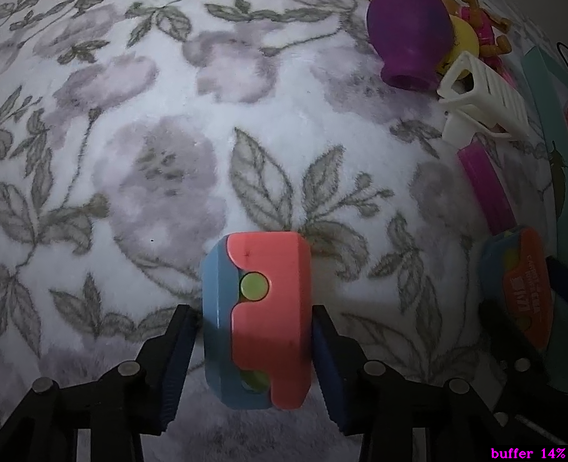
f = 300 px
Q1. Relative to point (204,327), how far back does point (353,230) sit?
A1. about 0.027 m

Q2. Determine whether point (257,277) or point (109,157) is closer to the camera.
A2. point (257,277)

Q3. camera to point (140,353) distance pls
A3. about 0.081 m

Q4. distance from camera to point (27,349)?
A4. about 0.103 m

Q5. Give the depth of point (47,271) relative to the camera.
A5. about 0.113 m

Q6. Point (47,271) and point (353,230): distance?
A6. about 0.153 m

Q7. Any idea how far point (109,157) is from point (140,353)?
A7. about 0.098 m

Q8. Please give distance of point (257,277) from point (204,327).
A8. about 0.029 m

